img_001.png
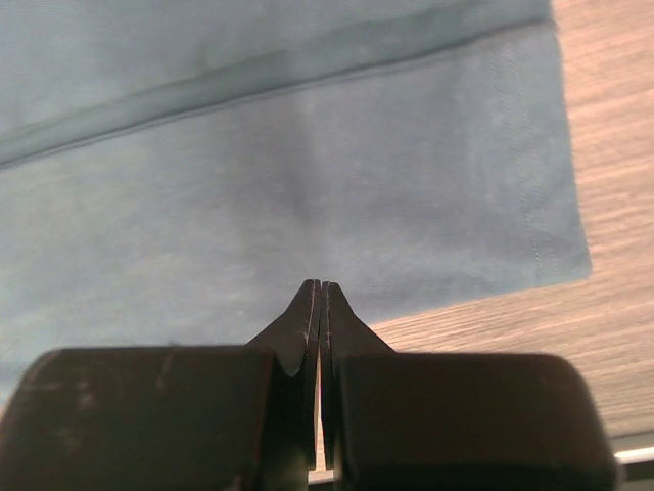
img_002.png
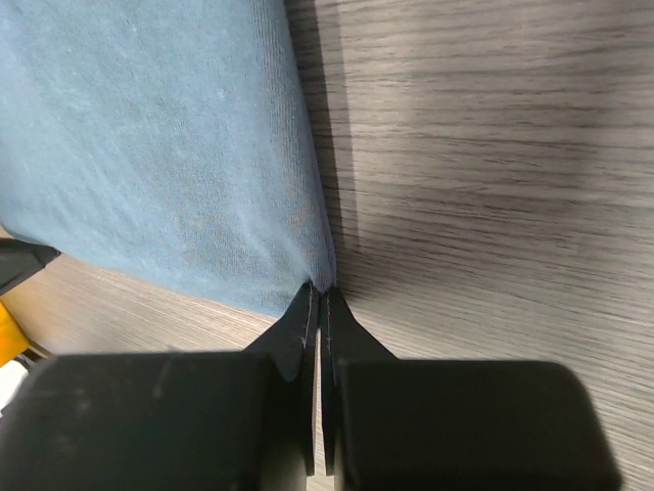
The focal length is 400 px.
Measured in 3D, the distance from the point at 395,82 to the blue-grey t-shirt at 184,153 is 0.082 metres.
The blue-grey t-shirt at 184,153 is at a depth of 0.143 metres.
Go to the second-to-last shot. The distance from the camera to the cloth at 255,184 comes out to 0.166 metres.
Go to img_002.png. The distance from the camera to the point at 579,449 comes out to 0.030 metres.
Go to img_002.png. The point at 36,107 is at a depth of 0.175 metres.
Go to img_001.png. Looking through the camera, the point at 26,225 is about 0.175 metres away.
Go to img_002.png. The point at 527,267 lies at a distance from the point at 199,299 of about 0.161 metres.
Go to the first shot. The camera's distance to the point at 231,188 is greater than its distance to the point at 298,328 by 0.069 metres.
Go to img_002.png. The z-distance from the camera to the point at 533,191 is 0.095 metres.
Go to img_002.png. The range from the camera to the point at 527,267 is 0.105 metres.
